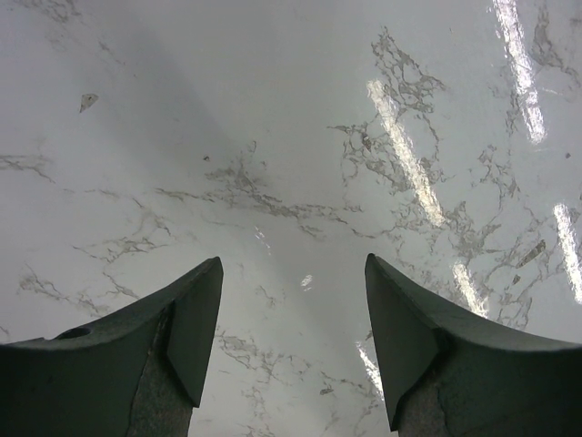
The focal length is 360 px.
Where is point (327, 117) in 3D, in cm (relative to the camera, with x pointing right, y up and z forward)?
(1.7, 5.5, 19.4)

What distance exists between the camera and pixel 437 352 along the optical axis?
0.246ft

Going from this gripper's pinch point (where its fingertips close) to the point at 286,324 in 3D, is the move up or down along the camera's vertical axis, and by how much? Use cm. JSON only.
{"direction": "down", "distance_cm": 5.3}

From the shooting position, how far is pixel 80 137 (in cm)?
17.9

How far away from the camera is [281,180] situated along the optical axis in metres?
0.204

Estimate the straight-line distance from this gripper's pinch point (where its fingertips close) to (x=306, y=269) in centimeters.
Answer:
8.2

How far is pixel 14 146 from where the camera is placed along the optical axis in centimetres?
17.6

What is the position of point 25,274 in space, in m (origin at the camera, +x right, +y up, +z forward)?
(-0.156, -0.031, 0.202)

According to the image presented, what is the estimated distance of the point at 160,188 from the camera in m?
0.195

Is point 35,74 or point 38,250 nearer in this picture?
point 35,74

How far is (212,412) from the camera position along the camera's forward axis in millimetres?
267

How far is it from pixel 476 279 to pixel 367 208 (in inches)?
4.13

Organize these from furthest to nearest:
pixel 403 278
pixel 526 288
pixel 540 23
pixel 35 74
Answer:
1. pixel 526 288
2. pixel 540 23
3. pixel 35 74
4. pixel 403 278

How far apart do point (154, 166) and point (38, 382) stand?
0.510 ft

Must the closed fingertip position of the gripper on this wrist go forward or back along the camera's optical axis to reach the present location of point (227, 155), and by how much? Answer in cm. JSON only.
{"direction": "forward", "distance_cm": 4.5}

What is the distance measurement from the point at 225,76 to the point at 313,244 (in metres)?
0.108

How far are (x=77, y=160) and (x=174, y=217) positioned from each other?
0.184 ft

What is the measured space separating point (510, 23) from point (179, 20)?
17.2 cm

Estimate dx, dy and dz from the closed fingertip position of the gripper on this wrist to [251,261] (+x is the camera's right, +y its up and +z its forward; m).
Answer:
(-0.026, -0.007, 0.072)

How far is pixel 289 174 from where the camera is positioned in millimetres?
203

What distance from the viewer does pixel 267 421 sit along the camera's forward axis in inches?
10.97

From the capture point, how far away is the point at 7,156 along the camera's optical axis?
0.177 meters

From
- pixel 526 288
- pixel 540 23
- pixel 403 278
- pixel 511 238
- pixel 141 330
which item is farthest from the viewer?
pixel 526 288

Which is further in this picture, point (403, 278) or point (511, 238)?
point (511, 238)

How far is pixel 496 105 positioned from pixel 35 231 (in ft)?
0.887

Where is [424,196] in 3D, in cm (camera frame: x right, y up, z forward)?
(8.0, 1.5, 22.2)

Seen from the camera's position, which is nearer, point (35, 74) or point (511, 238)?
point (35, 74)
